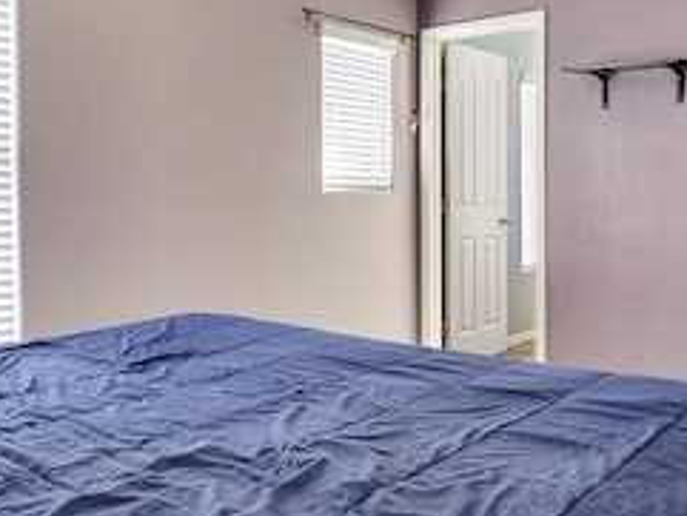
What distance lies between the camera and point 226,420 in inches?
63.6

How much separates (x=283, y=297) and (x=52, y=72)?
1.59 m

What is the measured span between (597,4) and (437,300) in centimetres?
201

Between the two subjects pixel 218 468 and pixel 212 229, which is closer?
pixel 218 468

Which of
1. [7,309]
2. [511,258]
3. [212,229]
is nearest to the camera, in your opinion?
[7,309]

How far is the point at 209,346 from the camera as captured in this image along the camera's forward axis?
230 centimetres

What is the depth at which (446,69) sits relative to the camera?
5.01 meters

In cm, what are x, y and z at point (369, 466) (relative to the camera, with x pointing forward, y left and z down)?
(132, -5, 33)

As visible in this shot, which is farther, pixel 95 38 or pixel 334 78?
pixel 334 78

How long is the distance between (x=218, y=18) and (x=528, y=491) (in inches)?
122

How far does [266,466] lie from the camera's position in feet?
4.41

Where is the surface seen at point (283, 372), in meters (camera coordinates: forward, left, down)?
(1.98, 0.13, 0.27)

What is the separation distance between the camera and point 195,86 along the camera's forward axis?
370 cm

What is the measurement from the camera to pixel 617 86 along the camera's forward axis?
407 centimetres

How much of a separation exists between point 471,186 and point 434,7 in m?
1.19

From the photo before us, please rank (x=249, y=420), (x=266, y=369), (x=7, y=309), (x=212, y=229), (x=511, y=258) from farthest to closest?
1. (x=511, y=258)
2. (x=212, y=229)
3. (x=7, y=309)
4. (x=266, y=369)
5. (x=249, y=420)

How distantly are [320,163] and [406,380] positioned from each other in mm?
2627

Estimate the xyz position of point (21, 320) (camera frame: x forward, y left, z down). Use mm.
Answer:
(3197, 1198, 222)

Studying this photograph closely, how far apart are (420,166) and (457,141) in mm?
319

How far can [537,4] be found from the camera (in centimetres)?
436

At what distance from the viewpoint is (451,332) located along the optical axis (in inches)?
201

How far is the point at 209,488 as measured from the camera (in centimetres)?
125

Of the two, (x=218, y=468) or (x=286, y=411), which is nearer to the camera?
(x=218, y=468)
